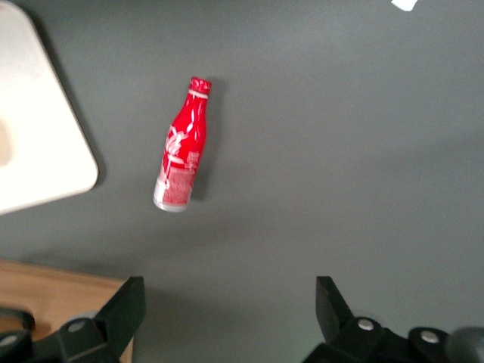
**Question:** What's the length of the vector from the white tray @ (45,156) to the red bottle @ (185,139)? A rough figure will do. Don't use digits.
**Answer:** two hundred thirty-seven millimetres

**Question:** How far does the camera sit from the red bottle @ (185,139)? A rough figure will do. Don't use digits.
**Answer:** three hundred eighty millimetres

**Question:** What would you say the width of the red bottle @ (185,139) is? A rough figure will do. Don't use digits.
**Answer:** fifty millimetres

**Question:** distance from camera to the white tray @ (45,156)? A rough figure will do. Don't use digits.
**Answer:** four hundred forty-three millimetres

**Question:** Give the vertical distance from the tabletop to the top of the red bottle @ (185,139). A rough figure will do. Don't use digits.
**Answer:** fifty-five millimetres

